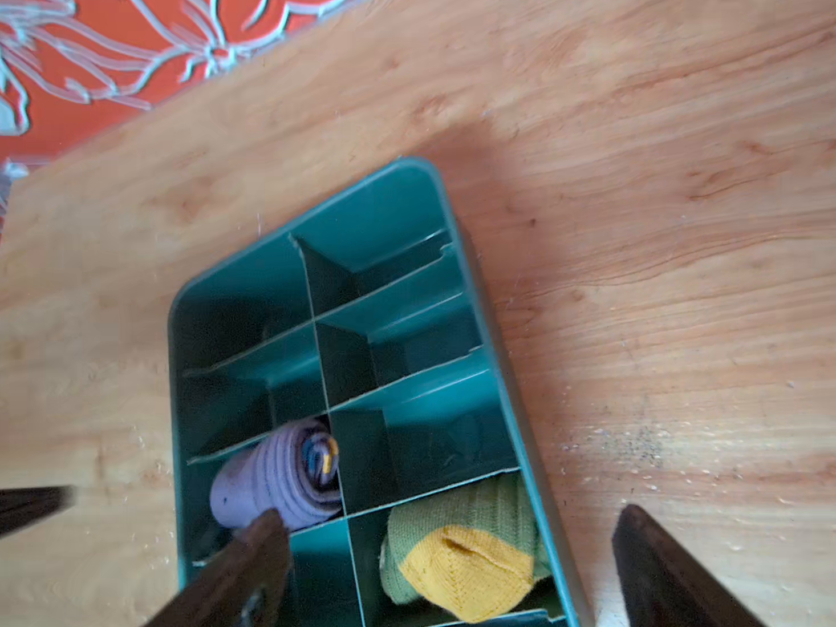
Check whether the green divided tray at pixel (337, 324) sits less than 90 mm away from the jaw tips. No.
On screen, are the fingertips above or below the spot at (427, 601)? Above.
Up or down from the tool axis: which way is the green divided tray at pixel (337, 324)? Down.
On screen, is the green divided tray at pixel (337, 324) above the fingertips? Yes.
